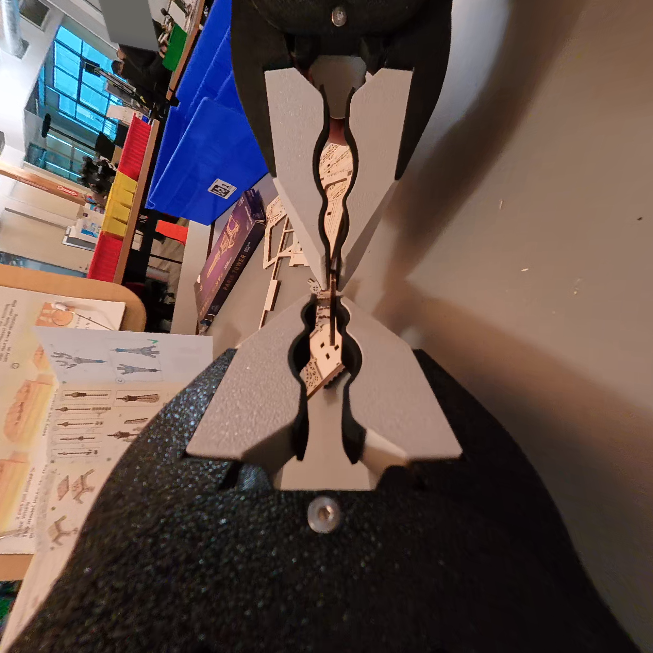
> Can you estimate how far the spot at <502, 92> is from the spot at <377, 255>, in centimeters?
About 11.2 cm, straight-line.
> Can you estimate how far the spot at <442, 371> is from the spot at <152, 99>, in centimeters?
About 432.5 cm, straight-line.
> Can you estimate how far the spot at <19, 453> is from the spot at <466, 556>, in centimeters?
About 46.7 cm, straight-line.
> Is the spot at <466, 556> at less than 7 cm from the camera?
Yes.
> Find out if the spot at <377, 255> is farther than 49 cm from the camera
No.
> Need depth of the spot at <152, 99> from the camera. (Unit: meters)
Roughly 3.017 m.
